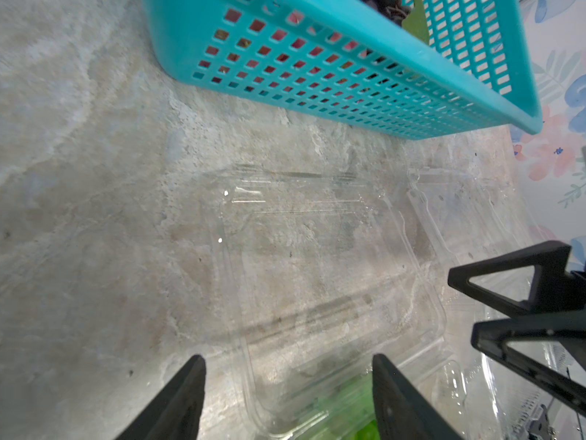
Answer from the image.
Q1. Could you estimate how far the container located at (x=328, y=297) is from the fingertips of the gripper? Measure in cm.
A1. Approximately 10.6 centimeters

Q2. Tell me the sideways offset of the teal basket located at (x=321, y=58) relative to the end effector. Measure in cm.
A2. Right by 1.6 centimeters

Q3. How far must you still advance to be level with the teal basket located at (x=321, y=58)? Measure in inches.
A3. Approximately 3.3 inches

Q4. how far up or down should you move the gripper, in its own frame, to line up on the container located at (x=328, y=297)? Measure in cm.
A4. Down by 4.9 centimeters

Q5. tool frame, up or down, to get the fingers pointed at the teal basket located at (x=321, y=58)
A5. Up

